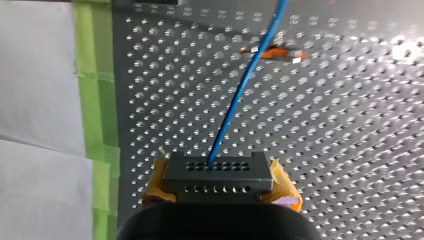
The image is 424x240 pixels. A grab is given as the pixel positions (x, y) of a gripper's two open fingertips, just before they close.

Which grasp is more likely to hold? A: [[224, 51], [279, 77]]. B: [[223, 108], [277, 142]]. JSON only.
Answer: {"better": "A", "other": "misses"}

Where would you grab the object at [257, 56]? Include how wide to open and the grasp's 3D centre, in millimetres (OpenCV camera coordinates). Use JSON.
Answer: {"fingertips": [[241, 47], [272, 64]], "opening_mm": 27, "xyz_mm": [33, -56, 232]}

